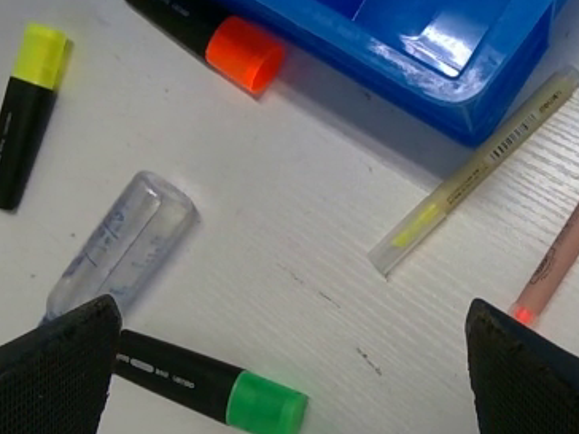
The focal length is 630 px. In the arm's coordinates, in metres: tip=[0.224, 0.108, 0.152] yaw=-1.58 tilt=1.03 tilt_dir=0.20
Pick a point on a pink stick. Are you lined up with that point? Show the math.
Pink stick: pixel (576, 231)
Where the gripper would land if lowered straight down: (401, 312)
Gap right in the picture ≈ 0.075 m
Gap up in the picture ≈ 0.034 m
Picture right, in the arm's axes = (cos(yaw), sin(yaw)) = (cos(-1.58), sin(-1.58)) = (-0.009, -1.000)
Picture up, in the arm's axes = (-sin(yaw), cos(yaw)) = (1.000, -0.009)
Move = gap right × picture right + gap up × picture up = 0.075 × (-0.009, -1.000) + 0.034 × (1.000, -0.009) = (0.033, -0.075) m
Goal = tip + move = (0.224, 0.108) + (0.033, -0.075) = (0.257, 0.033) m
Length of the move = √(0.033² + (-0.075)²) = 0.082 m
Lined up (within 0.02 m)? 0.082 ≥ 0.02, so no
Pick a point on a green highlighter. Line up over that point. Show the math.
Green highlighter: pixel (213, 390)
Where the gripper would land if lowered straight down: (401, 312)
Gap right in the picture ≈ -0.086 m
Gap up in the picture ≈ -0.038 m
Picture right, in the arm's axes = (cos(yaw), sin(yaw)) = (cos(-1.58), sin(-1.58)) = (-0.009, -1.000)
Picture up, in the arm's axes = (-sin(yaw), cos(yaw)) = (1.000, -0.009)
Move = gap right × picture right + gap up × picture up = -0.086 × (-0.009, -1.000) + (-0.038) × (1.000, -0.009) = (-0.037, 0.086) m
Goal = tip + move = (0.224, 0.108) + (-0.037, 0.086) = (0.187, 0.194) m
Length of the move = √((-0.037)² + 0.086²) = 0.094 m
Already lined up (within 0.02 m)? 0.094 ≥ 0.02, so no
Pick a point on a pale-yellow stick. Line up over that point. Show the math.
Pale-yellow stick: pixel (476, 170)
Where the gripper would land if lowered straight down: (401, 312)
Gap right in the picture ≈ 0.035 m
Gap up in the picture ≈ 0.061 m
Picture right, in the arm's axes = (cos(yaw), sin(yaw)) = (cos(-1.58), sin(-1.58)) = (-0.009, -1.000)
Picture up, in the arm's axes = (-sin(yaw), cos(yaw)) = (1.000, -0.009)
Move = gap right × picture right + gap up × picture up = 0.035 × (-0.009, -1.000) + 0.061 × (1.000, -0.009) = (0.061, -0.036) m
Goal = tip + move = (0.224, 0.108) + (0.061, -0.036) = (0.285, 0.072) m
Length of the move = √(0.061² + (-0.036)²) = 0.071 m
Already lined up (within 0.02 m)? 0.071 ≥ 0.02, so no
